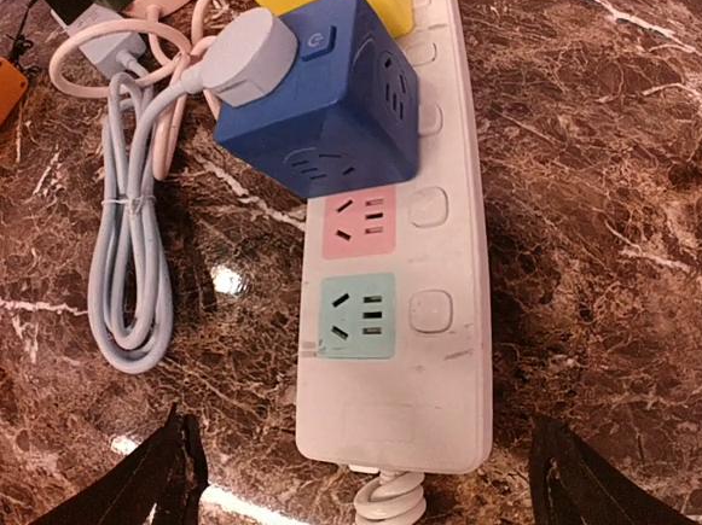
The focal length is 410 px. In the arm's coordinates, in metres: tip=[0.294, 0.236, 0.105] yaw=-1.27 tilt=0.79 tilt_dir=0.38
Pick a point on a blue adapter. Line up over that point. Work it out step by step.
Blue adapter: at (334, 129)
Spot straight below the gripper: (388, 423)
Offset right in the picture ≈ -0.015 m
Offset up in the picture ≈ 0.095 m
Picture right, in the arm's axes = (cos(yaw), sin(yaw)) = (cos(-1.27), sin(-1.27)) = (0.296, -0.955)
Picture up, in the arm's axes = (-sin(yaw), cos(yaw)) = (0.955, 0.296)
Move = offset right · picture right + offset up · picture up = -0.015 · (0.296, -0.955) + 0.095 · (0.955, 0.296) = (0.086, 0.042) m
Target = tip + move = (0.294, 0.236) + (0.086, 0.042) = (0.380, 0.278) m
Distance to move = √(0.086² + 0.042²) = 0.096 m
Lined up already (within 0.02 m)? 0.096 ≥ 0.02, so no
